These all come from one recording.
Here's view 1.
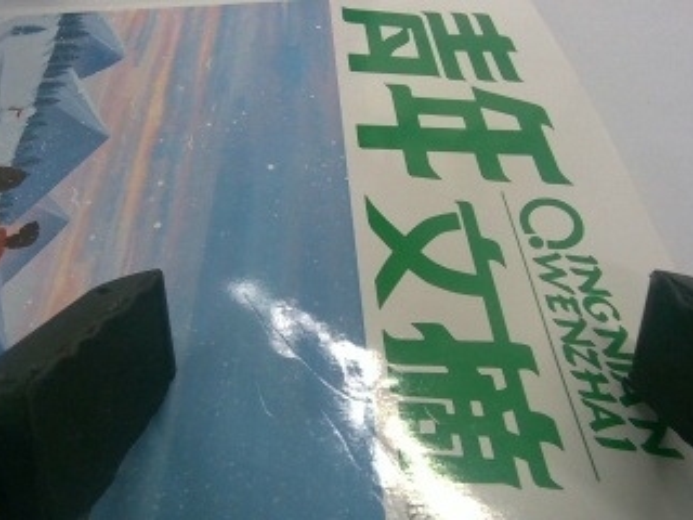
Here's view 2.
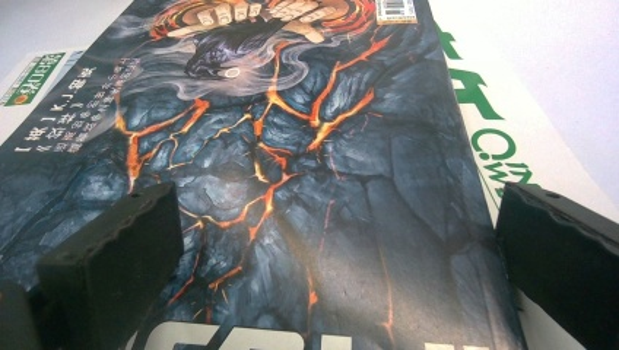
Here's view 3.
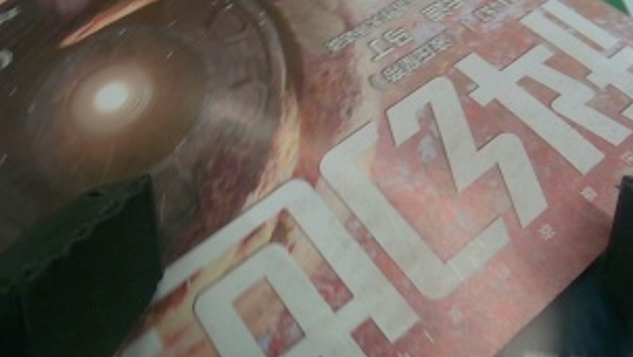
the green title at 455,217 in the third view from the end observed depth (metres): 0.115
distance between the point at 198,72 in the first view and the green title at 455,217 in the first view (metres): 0.095
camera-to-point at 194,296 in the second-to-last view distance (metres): 0.086
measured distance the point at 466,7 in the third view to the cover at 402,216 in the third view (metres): 0.061
